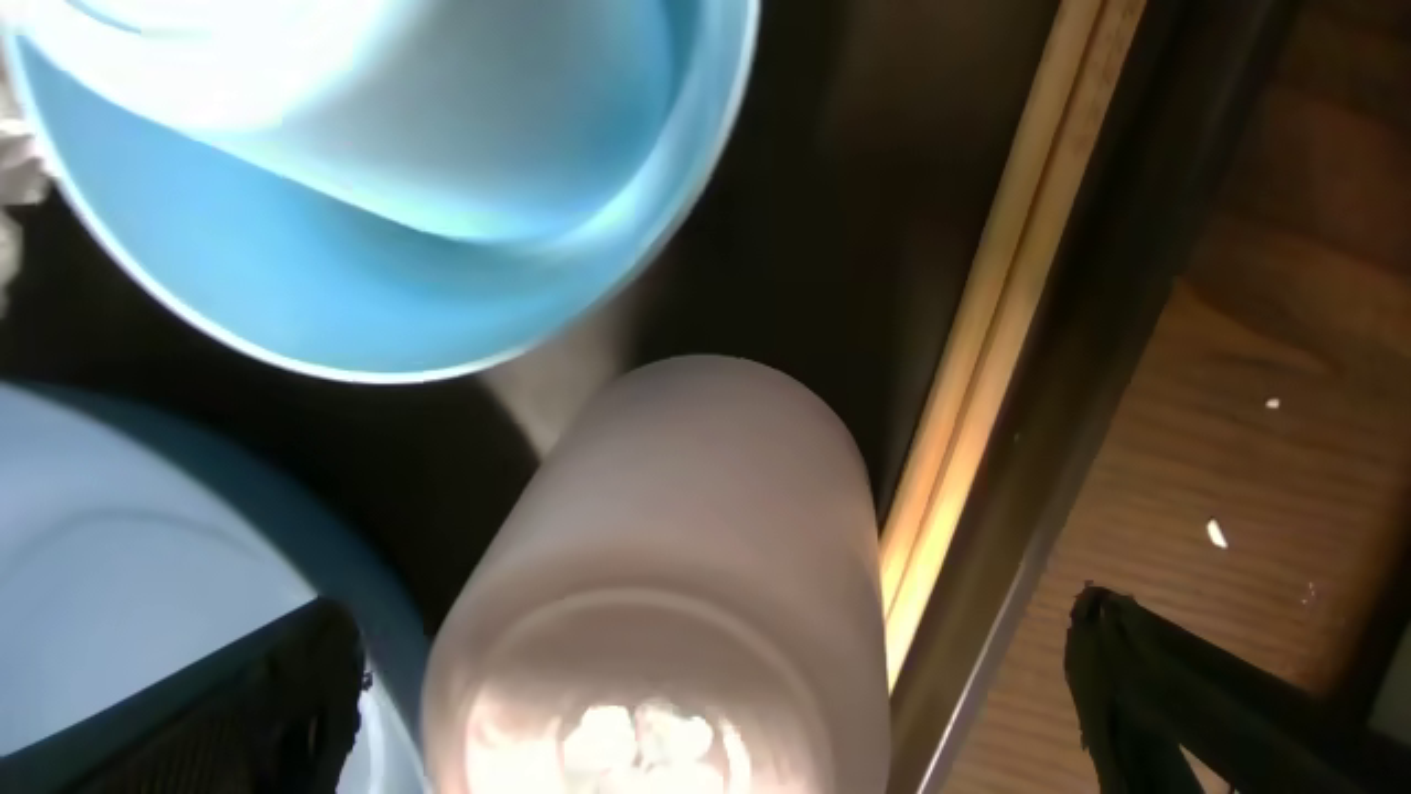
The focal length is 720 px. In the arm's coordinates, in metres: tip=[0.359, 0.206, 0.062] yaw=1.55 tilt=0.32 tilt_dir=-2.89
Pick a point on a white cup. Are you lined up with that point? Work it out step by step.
White cup: pixel (664, 576)
Going straight down, the gripper lands at: (697, 656)
Gap right in the image ≈ -0.002 m
Gap up in the image ≈ 0.016 m
Image right, in the arm's axes = (cos(yaw), sin(yaw)) = (cos(1.55), sin(1.55)) = (0.021, 1.000)
Image up, in the arm's axes = (-sin(yaw), cos(yaw)) = (-1.000, 0.021)
Move = gap right * image right + gap up * image up = -0.002 * (0.021, 1.000) + 0.016 * (-1.000, 0.021) = (-0.016, -0.002) m
New position = tip + move = (0.359, 0.206) + (-0.016, -0.002) = (0.343, 0.204) m
Distance to move = sqrt((-0.016)^2 + (-0.002)^2) = 0.016 m
Lined up (within 0.02 m)? 0.016 < 0.02, so yes
